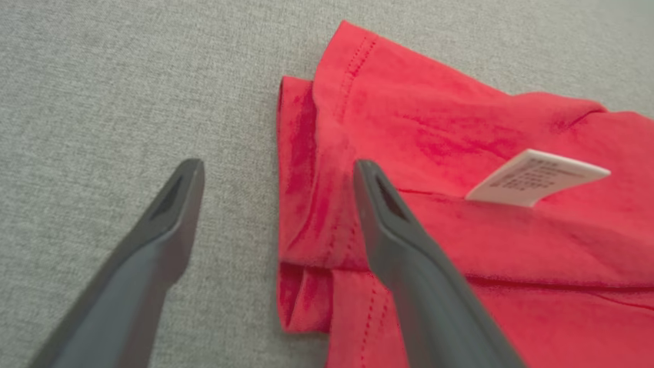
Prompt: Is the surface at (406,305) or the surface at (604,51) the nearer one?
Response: The surface at (406,305).

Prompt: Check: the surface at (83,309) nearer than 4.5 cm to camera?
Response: No.

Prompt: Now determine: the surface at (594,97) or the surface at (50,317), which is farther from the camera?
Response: The surface at (594,97).

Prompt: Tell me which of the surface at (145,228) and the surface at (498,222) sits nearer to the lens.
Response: The surface at (145,228).

